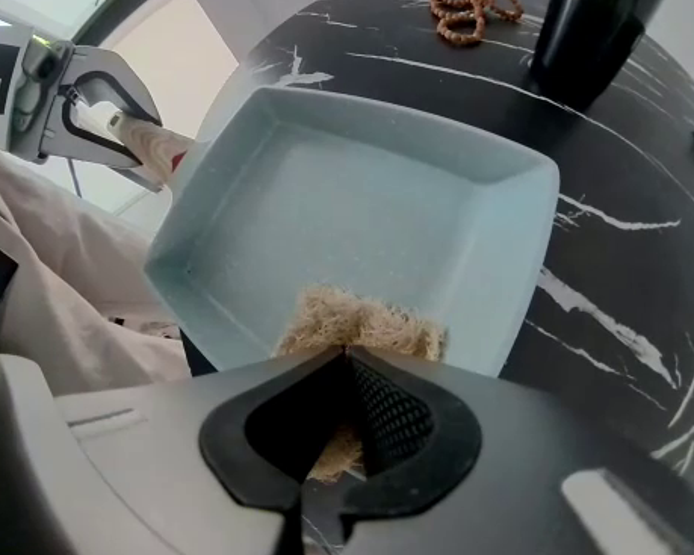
How far does the pan near (357, 203) lie from the point of view of this shot? Roughly is fine. Tell me briefly.
=> The depth is 13 cm.
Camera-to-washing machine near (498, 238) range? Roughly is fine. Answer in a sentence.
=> This image doesn't seem to have a washing machine in it.
